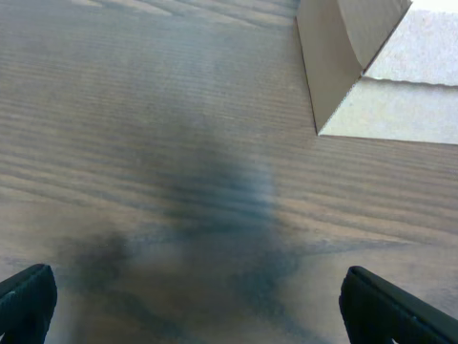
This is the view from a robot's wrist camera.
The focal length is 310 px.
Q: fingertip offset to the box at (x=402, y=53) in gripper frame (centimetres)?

right: 10.1 cm, up: 5.8 cm and forward: 9.0 cm

